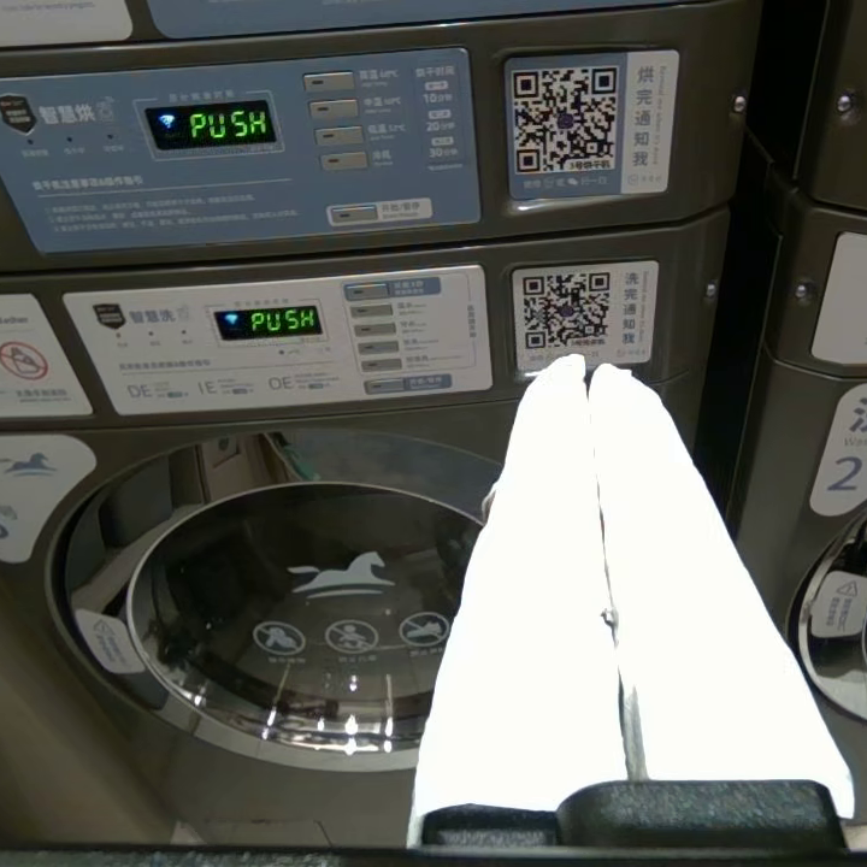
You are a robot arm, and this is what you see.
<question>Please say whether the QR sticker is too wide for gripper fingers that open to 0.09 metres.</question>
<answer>No</answer>
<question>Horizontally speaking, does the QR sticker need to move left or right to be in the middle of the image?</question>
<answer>Left</answer>
